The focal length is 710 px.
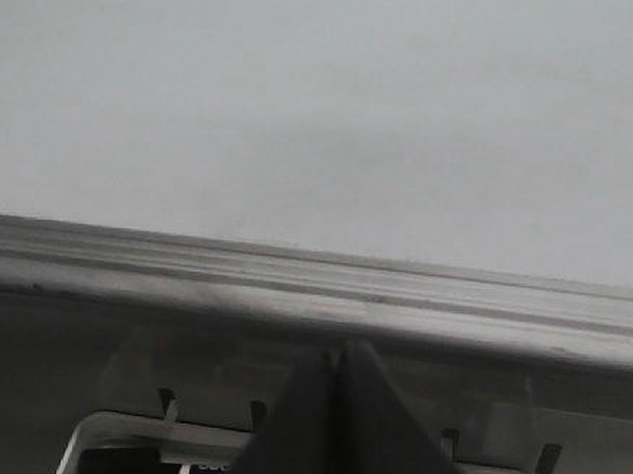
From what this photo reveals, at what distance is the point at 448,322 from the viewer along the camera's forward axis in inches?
7.94

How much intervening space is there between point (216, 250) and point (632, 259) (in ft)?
0.387

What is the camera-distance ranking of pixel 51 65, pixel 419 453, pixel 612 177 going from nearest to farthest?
pixel 419 453, pixel 612 177, pixel 51 65

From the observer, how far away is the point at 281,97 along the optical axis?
20.7cm

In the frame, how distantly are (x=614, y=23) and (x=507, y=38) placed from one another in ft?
0.096

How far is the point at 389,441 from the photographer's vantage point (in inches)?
3.32

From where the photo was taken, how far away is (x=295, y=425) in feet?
0.290

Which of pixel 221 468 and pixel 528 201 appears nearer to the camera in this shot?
pixel 528 201

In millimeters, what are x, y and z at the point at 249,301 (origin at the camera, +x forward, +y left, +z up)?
(206, 19, -18)

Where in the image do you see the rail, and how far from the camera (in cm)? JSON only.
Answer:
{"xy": [336, 294], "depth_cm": 20.5}

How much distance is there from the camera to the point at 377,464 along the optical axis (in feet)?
0.263

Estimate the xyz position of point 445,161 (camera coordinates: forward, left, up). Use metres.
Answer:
(0.201, -0.037, 0.022)

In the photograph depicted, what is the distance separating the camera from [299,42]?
20.5cm

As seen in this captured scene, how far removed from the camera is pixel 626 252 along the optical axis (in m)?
0.195

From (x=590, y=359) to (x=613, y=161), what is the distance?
57mm

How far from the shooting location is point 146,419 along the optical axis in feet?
1.097

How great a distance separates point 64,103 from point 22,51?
2.1 centimetres
